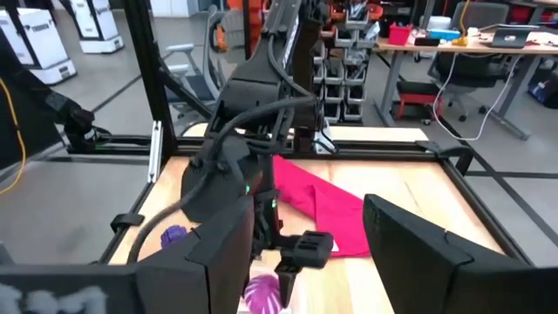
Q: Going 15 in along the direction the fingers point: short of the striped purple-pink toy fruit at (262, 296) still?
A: Nope.
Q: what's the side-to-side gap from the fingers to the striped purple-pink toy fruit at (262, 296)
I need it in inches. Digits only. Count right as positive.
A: -1.3
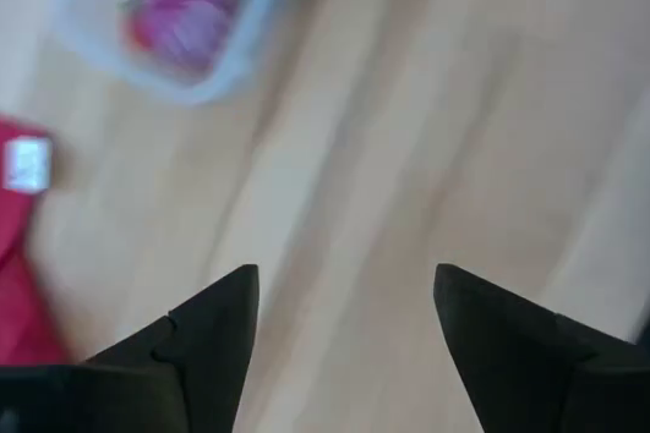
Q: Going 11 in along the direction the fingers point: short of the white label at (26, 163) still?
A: Nope.
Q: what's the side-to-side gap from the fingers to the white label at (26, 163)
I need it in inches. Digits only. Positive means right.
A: -8.4
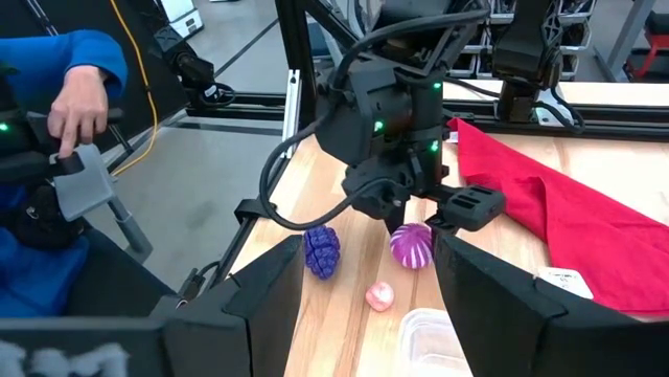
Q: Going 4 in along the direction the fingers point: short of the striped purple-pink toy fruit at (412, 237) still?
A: Yep.
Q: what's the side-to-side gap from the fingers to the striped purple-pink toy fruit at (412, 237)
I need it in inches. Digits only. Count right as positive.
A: 3.0
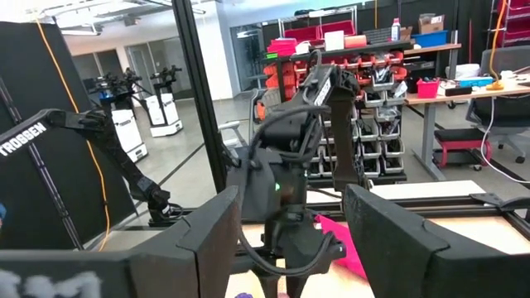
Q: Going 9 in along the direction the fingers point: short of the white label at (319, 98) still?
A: Yep.
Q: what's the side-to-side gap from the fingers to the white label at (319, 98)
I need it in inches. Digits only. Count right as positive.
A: 2.8
